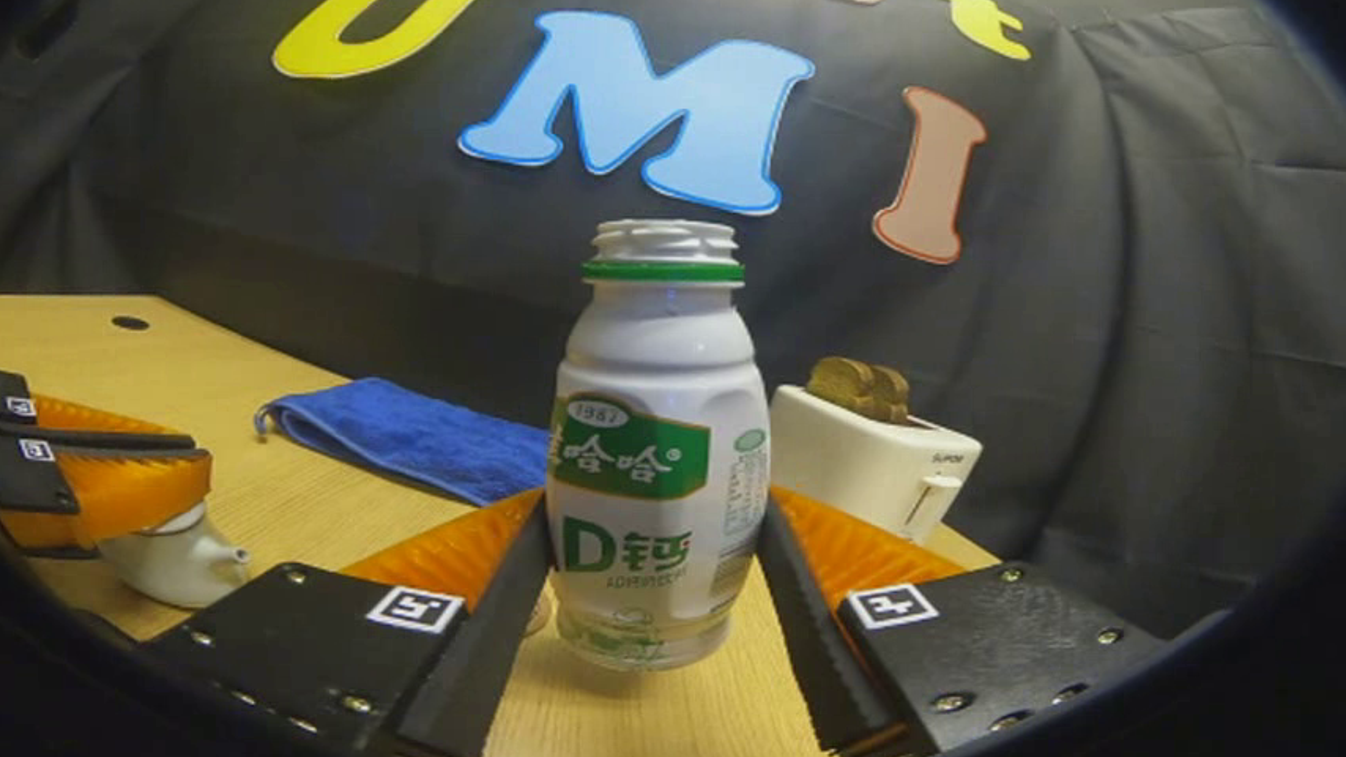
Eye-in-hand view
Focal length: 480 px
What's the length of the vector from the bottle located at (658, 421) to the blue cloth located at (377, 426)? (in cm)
30 cm
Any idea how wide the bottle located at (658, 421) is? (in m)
0.05 m
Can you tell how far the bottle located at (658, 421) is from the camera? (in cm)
10 cm
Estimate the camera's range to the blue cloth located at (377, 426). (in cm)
32 cm
